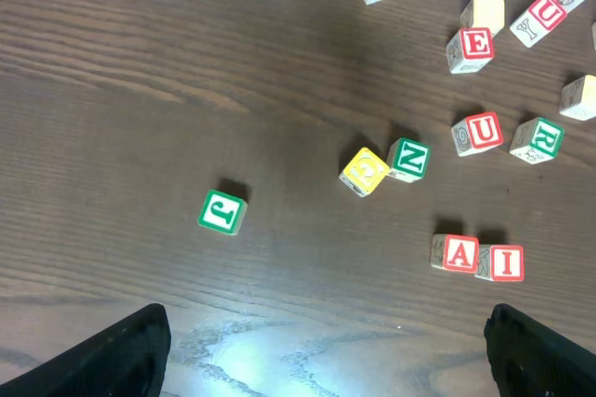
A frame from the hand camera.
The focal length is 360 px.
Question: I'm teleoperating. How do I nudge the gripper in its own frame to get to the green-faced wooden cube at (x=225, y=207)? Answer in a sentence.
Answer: You'd move 80 millimetres left, 62 millimetres down and 186 millimetres forward.

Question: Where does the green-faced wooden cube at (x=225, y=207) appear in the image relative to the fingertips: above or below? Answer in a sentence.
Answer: In the image, the green-faced wooden cube at (x=225, y=207) is above the fingertips.

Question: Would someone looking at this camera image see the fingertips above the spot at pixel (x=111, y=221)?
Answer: No.

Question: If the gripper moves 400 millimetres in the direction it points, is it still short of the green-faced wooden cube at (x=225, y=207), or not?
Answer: no

